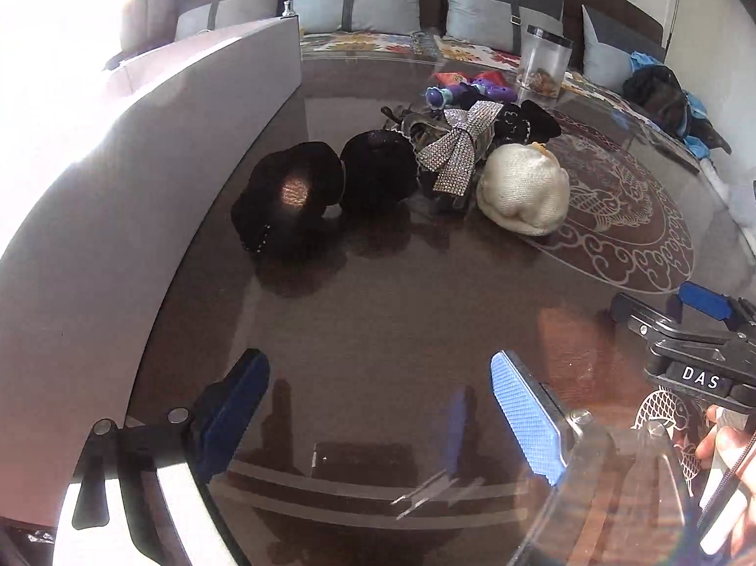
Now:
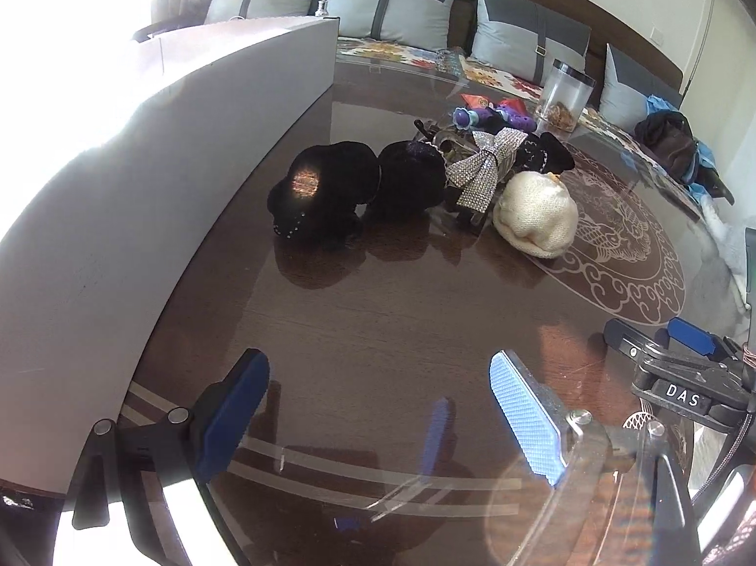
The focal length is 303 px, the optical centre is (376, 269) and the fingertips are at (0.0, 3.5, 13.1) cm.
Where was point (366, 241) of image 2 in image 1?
[346, 241]
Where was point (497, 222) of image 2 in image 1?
[482, 203]
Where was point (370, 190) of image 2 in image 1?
[337, 189]
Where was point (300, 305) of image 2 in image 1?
[289, 315]
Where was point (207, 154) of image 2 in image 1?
[173, 177]
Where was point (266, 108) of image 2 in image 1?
[232, 119]
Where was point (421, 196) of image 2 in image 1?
[393, 186]
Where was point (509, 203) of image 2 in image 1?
[491, 181]
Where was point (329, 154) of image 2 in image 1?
[287, 159]
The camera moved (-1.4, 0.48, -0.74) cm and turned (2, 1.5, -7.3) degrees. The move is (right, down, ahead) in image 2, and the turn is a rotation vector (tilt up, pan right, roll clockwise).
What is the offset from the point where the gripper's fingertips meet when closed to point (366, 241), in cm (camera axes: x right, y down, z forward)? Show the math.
Match in image 1: (346, 241)
Lens distortion: small
With the camera's turn undone = (346, 241) rotated by (-2, -1.5, 7.3) degrees = (341, 247)
Parallax in x = 341 - 366 = -25 px
Pixels from centre = 341 - 376 = -35 px
Depth = (focal length × move right - pixels from centre × move ahead) / parallax = (303 × (-1.4) - (-35) × (-0.74)) / (-25) = (-424.2 - 25.9) / (-25) = -450.1 / (-25) = 18.0 cm
Right of the camera = (x - centre x) × depth / focal length = (366 - 376) × 18.0 / 303 = -0.6 cm
Down from the camera = (y - centre y) × depth / focal length = (241 - 269) × 18.0 / 303 = -1.7 cm
Offset = (right, down, depth) - fingertips = (-0.6, -1.7, 18.0) - (0.0, 3.5, 13.1) = (-0.6, -5.2, 4.9) cm
Would the fingertips close on that exact spot? no
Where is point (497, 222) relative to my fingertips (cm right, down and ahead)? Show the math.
Match in image 1: (482, 203)
Lens distortion: small
With the camera's turn undone = (482, 203) rotated by (-2, -1.5, 7.3) degrees = (479, 228)
Parallax in x = 479 - 497 = -18 px
Pixels from centre = 479 - 376 = 103 px
Depth = (focal length × move right - pixels from centre × move ahead) / parallax = (303 × (-1.4) - 103 × (-0.74)) / (-18) = (-424.2 - (-76.22)) / (-18) = -347.98 / (-18) = 19.3 cm
Right of the camera ≈ 8.3 cm
Down from the camera ≈ -3.2 cm
Offset = (right, down, depth) - fingertips = (8.3, -3.2, 19.3) - (0.0, 3.5, 13.1) = (8.3, -6.7, 6.2) cm
Would the fingertips close on that exact spot? no
